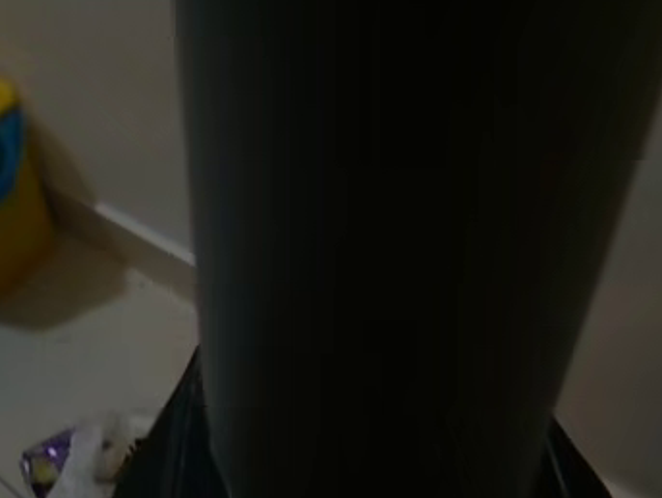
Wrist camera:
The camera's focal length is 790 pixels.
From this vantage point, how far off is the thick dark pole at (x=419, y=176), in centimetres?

The thick dark pole at (x=419, y=176) is at a depth of 4.9 centimetres.

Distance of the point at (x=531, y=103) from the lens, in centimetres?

The camera sees the point at (x=531, y=103) at a depth of 4.7 centimetres.

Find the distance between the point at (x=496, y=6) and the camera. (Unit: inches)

Relative to the camera, the point at (x=496, y=6) sits at a depth of 1.8 inches.

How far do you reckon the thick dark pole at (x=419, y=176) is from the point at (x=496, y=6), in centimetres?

The distance of the thick dark pole at (x=419, y=176) from the point at (x=496, y=6) is about 1.1 centimetres.

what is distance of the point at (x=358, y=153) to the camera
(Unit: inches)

The point at (x=358, y=153) has a depth from the camera of 1.9 inches.

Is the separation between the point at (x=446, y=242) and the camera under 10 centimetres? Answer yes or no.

yes

